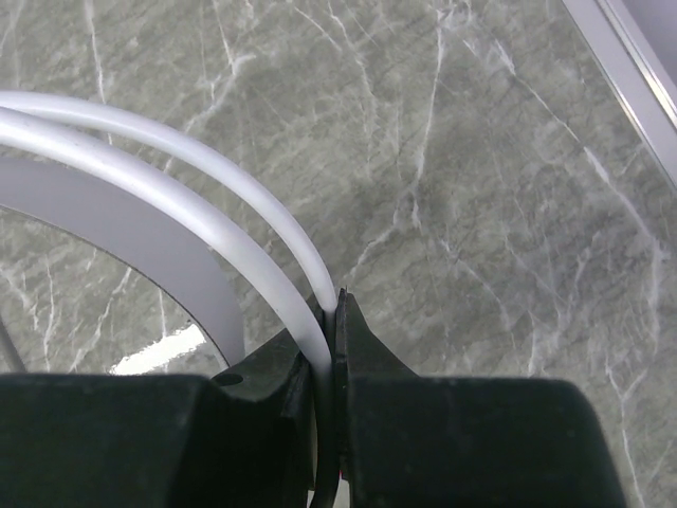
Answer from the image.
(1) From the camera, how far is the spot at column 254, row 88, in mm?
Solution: 347 mm.
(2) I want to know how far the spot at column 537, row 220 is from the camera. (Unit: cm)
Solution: 31.9 cm.
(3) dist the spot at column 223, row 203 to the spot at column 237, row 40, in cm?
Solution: 14.0 cm.
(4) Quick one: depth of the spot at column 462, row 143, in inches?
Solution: 12.9 in.
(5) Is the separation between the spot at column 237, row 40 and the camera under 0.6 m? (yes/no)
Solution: Yes.
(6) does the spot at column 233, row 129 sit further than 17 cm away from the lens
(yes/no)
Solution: Yes.
